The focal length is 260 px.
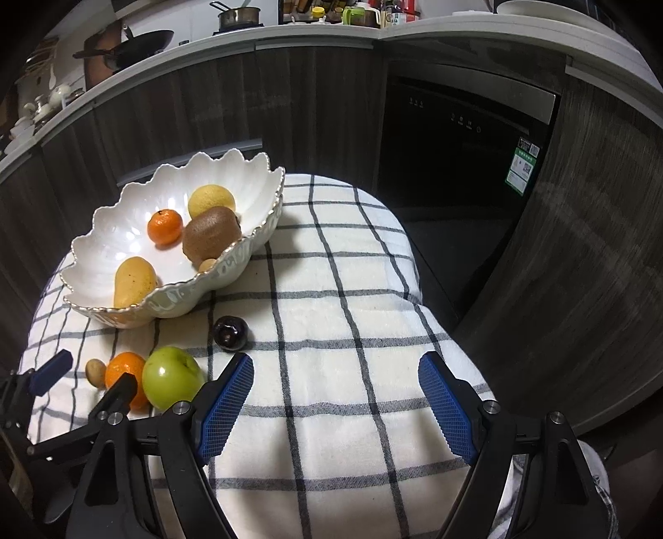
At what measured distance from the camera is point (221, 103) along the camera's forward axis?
0.582m

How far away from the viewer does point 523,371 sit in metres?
0.341

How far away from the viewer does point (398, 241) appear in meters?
0.281

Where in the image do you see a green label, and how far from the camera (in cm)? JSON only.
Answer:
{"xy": [523, 165], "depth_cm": 27.6}

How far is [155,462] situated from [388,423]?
17.7 centimetres

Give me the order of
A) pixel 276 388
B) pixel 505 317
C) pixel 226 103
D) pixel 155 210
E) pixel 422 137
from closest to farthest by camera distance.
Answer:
pixel 276 388 < pixel 155 210 < pixel 505 317 < pixel 422 137 < pixel 226 103

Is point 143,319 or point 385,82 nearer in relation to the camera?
point 143,319

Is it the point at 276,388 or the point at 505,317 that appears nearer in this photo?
the point at 276,388

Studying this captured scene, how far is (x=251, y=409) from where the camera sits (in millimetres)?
160

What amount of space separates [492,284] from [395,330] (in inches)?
12.79

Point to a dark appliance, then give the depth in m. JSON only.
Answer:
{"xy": [464, 137], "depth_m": 0.388}

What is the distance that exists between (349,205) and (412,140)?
0.425 m

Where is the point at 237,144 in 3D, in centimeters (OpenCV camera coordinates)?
(-32.2, -46.2, 70.2)

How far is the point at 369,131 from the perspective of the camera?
2.499ft

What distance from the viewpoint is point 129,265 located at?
0.192 m

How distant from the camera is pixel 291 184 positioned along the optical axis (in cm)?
36.9

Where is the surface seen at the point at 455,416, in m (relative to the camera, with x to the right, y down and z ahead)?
(0.042, 0.046, 0.074)

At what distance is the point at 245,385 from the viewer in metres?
0.104

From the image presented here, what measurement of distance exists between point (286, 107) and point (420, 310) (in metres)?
0.757
